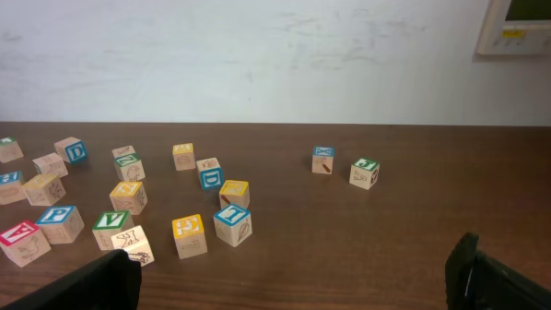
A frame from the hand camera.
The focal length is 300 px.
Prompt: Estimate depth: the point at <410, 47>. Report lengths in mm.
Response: Roughly 553 mm

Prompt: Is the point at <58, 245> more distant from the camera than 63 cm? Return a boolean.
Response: False

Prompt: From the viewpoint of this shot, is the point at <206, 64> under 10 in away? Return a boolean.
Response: False

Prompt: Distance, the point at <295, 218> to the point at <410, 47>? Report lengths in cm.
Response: Roughly 40.1 cm

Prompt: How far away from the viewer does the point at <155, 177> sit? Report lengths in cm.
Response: Roughly 46.3 cm

